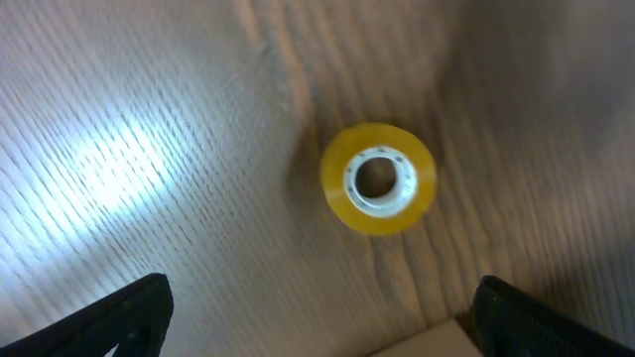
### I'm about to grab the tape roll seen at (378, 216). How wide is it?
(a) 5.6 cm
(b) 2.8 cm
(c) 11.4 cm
(a)

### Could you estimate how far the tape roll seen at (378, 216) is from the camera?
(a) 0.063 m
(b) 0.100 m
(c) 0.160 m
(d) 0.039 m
(c)

